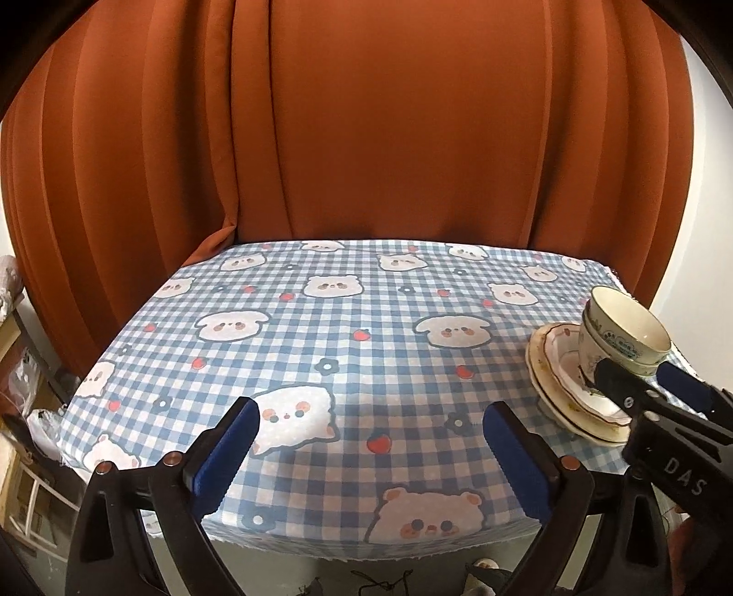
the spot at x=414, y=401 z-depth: 0.274 m
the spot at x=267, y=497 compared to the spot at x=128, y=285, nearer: the spot at x=267, y=497
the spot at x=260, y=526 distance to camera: 0.159 m
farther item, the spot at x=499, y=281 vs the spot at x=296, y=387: the spot at x=499, y=281
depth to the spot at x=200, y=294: 0.431 m
